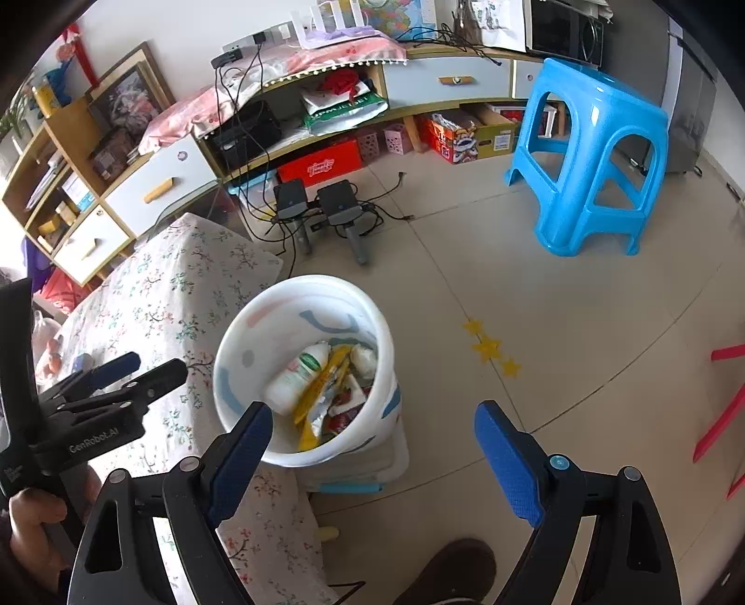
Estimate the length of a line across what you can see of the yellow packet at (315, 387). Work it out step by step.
Actual size ≈ 11.9 cm
Endpoints: (293, 420), (346, 345)
Size in pixels = √((346 - 293)² + (420 - 345)²) = 92 px
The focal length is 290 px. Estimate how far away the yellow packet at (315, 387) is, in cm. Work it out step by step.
Depth = focal length · actual size / size in pixels = 290 · 11.9 / 92 = 37.5 cm
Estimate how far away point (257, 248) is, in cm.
51.3
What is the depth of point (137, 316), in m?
0.32
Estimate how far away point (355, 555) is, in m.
0.40
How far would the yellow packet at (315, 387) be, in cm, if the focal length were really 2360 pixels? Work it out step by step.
Depth = focal length · actual size / size in pixels = 2360 · 11.9 / 92 = 305.3 cm
